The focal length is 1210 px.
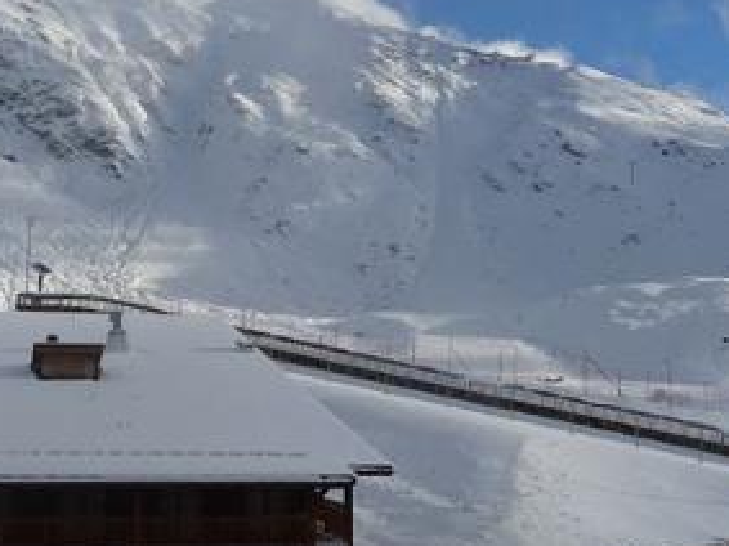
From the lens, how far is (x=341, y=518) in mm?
33521

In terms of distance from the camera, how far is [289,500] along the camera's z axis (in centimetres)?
3038

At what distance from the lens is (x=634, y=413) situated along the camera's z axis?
77.5 meters

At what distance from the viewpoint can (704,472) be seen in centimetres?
6345

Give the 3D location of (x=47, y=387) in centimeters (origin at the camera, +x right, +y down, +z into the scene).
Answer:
(-892, 324, 3360)

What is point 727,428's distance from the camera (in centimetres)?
8328

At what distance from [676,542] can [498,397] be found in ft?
68.3

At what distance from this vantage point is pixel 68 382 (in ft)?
112

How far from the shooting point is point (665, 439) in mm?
71385

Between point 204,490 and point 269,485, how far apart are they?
159 cm

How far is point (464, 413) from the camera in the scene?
6652cm

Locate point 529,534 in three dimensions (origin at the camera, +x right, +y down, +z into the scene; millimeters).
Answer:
(6519, 10499, 50674)

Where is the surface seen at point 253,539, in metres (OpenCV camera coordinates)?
(-2.71, 6.41, 29.52)

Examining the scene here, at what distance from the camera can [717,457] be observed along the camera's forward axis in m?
70.7

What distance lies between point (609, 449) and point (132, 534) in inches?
1565

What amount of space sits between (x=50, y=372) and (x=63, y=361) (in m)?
0.47
